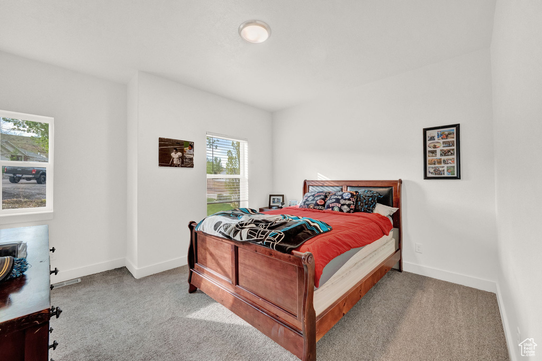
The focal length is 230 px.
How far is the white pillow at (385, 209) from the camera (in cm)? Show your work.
Edges: (375, 206), (395, 212)
Real size ≈ 27.5 cm
Size in pixels = √((395 - 375)² + (212 - 206)²) = 21 px
Distance from the camera = focal length · real size / size in pixels = 230 · 27.5 / 21 = 301.2 cm
